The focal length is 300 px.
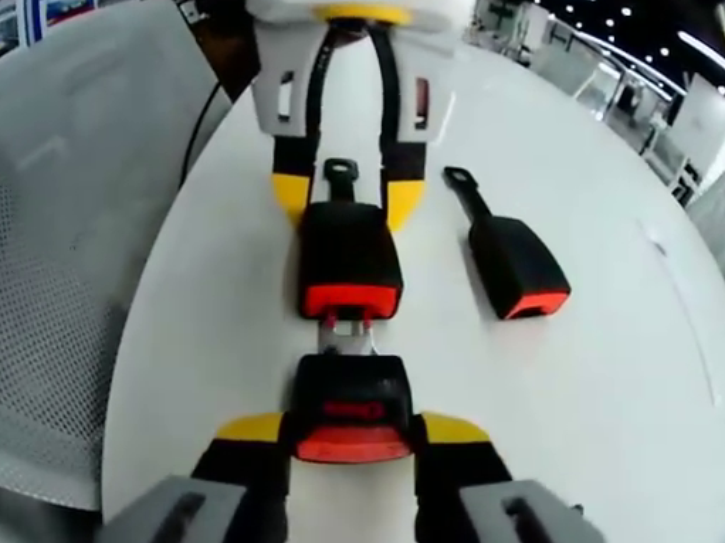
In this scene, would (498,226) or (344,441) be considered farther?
(498,226)

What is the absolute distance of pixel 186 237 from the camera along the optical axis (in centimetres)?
18.0

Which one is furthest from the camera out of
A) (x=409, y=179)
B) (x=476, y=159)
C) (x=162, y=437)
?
(x=476, y=159)

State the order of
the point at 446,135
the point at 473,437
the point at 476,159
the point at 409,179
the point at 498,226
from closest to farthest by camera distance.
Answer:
the point at 473,437 < the point at 409,179 < the point at 498,226 < the point at 476,159 < the point at 446,135

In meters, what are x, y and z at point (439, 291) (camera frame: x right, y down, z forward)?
(0.046, 0.012, 0.178)

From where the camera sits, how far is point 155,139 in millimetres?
209

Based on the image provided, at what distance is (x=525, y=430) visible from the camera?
0.424ft

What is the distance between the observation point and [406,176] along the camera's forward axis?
0.504 feet

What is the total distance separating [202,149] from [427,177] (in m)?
0.239

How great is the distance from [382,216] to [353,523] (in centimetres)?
16.1

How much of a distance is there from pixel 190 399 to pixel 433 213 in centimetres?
20.1

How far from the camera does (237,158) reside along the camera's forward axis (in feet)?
0.795

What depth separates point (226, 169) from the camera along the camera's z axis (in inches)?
9.07

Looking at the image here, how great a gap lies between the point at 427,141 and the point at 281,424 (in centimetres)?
14.3

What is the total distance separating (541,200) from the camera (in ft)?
0.867

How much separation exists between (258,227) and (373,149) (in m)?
0.142

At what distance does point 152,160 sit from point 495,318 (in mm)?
299

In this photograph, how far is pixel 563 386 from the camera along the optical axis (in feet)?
0.480

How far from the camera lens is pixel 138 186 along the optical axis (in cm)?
19.1

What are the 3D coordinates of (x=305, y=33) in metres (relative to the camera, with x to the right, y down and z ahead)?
(-0.022, -0.105, 0.100)

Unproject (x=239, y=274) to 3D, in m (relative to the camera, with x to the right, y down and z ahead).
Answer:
(-0.073, 0.001, 0.168)

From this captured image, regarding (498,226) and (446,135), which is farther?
(446,135)

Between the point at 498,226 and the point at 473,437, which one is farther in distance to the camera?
the point at 498,226
